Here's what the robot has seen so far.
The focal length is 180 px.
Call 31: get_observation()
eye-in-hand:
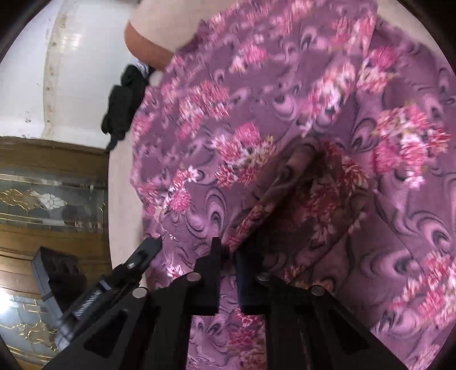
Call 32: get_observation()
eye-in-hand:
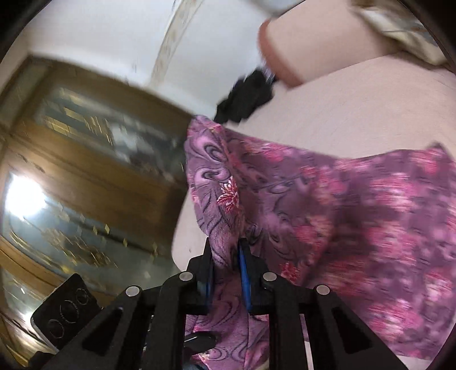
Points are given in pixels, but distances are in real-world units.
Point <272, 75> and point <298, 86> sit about 14.8 cm from each other.
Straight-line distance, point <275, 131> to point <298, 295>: 48.9 cm.
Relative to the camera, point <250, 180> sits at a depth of 17.6 cm.
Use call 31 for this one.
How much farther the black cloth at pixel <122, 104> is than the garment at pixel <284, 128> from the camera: 29.7 cm.
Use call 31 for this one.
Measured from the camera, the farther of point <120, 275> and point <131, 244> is point <131, 244>.
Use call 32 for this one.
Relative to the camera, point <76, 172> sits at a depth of 87.2 cm.
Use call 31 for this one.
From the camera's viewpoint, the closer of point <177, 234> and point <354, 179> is point <354, 179>.
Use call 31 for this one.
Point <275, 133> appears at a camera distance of 11.9 cm.
